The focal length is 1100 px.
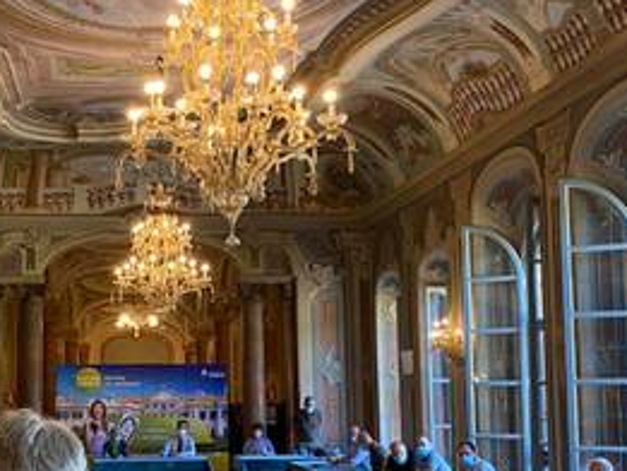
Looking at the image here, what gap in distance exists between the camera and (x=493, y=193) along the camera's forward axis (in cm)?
1367

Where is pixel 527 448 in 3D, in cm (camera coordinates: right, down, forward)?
(234, 236, 1251)

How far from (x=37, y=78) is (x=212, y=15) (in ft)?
23.2

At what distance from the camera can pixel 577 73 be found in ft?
35.5

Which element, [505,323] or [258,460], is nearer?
[505,323]

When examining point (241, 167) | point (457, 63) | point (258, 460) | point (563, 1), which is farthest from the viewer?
point (258, 460)

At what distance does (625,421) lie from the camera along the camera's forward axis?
10472 mm

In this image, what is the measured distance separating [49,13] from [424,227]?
21.5ft

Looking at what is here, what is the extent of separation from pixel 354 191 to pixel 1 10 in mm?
8679

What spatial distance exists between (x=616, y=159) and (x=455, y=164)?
340 centimetres

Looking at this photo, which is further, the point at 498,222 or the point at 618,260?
the point at 498,222

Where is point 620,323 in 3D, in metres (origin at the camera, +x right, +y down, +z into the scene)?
(2.88, 0.84, 10.90)

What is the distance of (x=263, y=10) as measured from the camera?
7.32 meters

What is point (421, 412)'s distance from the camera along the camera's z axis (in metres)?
16.1

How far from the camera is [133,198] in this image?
18.4 metres

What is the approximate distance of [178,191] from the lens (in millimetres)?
18505

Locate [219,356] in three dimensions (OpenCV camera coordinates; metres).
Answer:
(-2.74, 3.55, 32.02)

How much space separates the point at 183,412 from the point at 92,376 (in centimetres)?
169

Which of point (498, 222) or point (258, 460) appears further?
point (258, 460)

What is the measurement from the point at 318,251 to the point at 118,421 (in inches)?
177

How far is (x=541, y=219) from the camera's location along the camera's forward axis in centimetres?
1182

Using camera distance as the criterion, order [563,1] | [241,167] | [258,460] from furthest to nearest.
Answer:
[258,460] > [563,1] > [241,167]

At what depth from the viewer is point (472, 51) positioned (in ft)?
41.2
